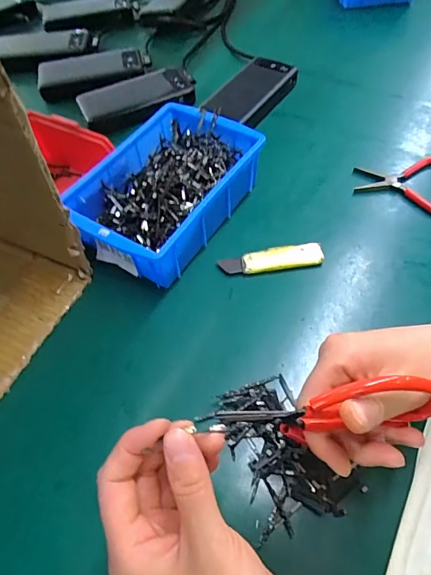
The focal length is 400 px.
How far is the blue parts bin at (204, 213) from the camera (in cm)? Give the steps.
Edge pixels: (225, 118), (105, 262)
Physical span across the line of sight ≈ 20.5 cm
Span in the image = sqrt((225 - 105)^2 + (262 - 118)^2) = 187 px
Distance from the camera = focal length * physical span / span in the image = 400 * 20.5 / 187 = 43.9 cm
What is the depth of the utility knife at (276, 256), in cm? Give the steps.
Edge pixels: (218, 267), (323, 252)
Physical span across the line of sight ≈ 11.1 cm
Span in the image = sqrt((323 - 218)^2 + (267 - 252)^2) = 106 px
Distance from the camera = focal length * physical span / span in the image = 400 * 11.1 / 106 = 41.9 cm
